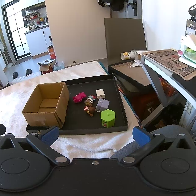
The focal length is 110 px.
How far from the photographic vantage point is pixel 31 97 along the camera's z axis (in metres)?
0.452

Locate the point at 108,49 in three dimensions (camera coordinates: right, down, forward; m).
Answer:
(0.086, -0.400, 0.888)

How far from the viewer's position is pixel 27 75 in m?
1.788

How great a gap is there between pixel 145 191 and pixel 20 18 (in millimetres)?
3748

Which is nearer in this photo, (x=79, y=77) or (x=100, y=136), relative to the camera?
(x=100, y=136)

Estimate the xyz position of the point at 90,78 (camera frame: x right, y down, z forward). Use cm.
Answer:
(-4.5, -11.4, 65.1)

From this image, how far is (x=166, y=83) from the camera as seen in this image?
1.721ft

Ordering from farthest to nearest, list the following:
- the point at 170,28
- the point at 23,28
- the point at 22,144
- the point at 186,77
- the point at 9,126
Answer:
the point at 23,28
the point at 170,28
the point at 9,126
the point at 186,77
the point at 22,144

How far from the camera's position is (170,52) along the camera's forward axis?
1.303 ft

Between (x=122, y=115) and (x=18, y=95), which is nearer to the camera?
(x=122, y=115)

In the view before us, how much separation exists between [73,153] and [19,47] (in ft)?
11.775

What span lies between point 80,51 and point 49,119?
1.536 meters

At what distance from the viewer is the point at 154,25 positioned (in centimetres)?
73.9

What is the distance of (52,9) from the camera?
1145 mm

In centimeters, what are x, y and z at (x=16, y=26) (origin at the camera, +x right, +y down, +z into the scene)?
(-233.1, -207.0, 214.1)

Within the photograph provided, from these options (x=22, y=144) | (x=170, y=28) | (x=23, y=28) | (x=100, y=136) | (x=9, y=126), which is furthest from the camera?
(x=23, y=28)

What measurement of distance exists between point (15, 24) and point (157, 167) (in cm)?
380.9

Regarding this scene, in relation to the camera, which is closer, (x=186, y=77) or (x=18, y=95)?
(x=186, y=77)

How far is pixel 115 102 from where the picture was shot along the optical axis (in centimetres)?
52.2

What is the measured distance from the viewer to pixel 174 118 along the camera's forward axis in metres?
0.625

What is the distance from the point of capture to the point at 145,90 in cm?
56.9

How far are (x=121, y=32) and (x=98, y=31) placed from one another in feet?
2.829

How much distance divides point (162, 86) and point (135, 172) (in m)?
0.619
